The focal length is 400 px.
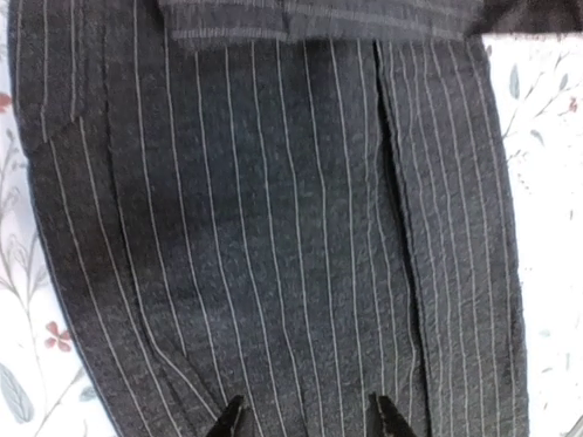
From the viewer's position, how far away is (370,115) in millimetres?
171

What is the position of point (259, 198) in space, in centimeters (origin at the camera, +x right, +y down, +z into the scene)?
(-1.3, -0.8, 15.8)

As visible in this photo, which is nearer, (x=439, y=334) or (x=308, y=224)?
(x=308, y=224)

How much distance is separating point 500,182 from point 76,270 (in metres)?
0.22

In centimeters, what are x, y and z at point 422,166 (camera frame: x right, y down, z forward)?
(6.3, -2.5, 18.6)

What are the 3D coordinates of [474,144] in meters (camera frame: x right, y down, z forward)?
(0.100, -0.040, 0.200)

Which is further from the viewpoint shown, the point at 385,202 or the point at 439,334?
the point at 439,334

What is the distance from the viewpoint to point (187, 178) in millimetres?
146

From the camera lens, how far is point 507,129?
0.23 meters

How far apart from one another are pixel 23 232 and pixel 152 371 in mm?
75

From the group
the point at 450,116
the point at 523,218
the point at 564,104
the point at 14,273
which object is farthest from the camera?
the point at 564,104

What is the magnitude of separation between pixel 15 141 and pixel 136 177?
54 mm

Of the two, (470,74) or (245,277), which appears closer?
(245,277)

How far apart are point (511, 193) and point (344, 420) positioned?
162 mm

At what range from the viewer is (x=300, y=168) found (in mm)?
162

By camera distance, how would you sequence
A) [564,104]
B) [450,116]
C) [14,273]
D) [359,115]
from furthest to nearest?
1. [564,104]
2. [450,116]
3. [359,115]
4. [14,273]

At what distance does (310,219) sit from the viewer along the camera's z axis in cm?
16.8

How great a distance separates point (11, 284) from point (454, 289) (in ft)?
0.70

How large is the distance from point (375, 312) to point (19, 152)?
17.3cm

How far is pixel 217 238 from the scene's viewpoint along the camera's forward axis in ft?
0.51

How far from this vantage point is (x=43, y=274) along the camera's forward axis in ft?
0.45

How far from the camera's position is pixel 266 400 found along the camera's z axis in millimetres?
167

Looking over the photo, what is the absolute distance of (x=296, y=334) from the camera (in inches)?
6.77
